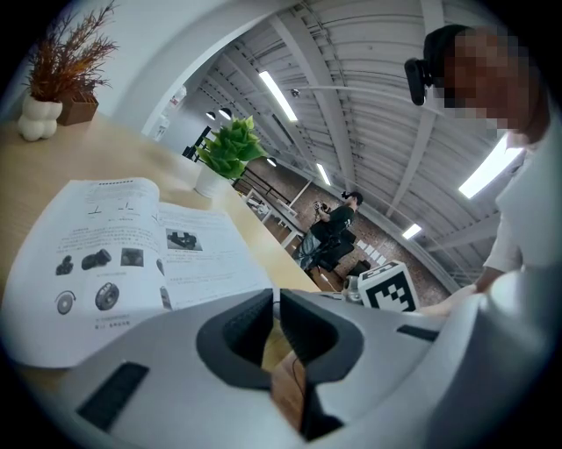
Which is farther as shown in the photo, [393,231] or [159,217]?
[393,231]

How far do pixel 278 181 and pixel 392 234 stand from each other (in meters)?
3.889

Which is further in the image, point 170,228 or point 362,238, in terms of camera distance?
point 362,238

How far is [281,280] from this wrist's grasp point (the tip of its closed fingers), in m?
0.238

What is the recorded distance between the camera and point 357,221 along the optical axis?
3.696 meters

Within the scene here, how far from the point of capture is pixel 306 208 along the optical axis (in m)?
3.882

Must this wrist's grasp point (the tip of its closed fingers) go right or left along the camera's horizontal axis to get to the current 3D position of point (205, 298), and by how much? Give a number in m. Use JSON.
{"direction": "left", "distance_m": 0.101}

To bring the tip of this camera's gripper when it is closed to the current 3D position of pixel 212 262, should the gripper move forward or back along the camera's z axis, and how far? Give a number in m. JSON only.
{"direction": "forward", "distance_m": 0.092}

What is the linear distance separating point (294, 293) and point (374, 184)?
4.121 m

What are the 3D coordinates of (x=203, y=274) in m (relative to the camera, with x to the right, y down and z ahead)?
(-0.111, 0.073, 0.168)

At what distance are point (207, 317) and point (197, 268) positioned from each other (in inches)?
5.40

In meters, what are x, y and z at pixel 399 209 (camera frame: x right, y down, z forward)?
(3.181, -0.412, 2.837)

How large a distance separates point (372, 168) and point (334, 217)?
2.368 meters

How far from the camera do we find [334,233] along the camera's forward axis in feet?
5.160

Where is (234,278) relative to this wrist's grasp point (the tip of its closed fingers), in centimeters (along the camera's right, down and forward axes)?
(-8.6, 3.9, 10.2)

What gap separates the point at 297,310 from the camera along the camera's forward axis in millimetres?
82

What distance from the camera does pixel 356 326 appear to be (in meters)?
0.050

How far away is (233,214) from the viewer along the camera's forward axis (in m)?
0.479

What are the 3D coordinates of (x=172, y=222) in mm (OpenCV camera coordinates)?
(-193, -4, 199)

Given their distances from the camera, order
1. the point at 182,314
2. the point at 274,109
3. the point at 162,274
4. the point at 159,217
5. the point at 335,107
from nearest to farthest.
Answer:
the point at 182,314, the point at 162,274, the point at 159,217, the point at 335,107, the point at 274,109

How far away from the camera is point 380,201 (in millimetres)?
3281

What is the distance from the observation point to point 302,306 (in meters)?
0.078

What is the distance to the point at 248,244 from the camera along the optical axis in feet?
1.217

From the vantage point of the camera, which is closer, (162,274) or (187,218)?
(162,274)

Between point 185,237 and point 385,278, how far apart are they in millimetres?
293

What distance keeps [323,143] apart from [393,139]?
1.878 metres

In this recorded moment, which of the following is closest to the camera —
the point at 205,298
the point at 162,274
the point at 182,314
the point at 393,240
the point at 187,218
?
the point at 182,314
